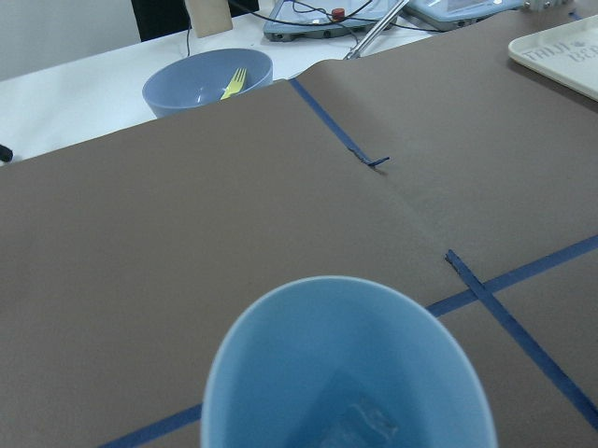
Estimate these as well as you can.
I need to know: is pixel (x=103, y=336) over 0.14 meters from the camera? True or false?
True.
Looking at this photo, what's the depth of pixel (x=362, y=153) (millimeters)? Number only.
432
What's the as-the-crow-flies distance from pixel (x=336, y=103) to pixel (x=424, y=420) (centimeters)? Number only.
40
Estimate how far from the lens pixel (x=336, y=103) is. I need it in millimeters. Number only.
515
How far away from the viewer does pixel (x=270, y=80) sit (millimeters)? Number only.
631
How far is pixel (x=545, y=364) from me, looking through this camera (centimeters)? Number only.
25
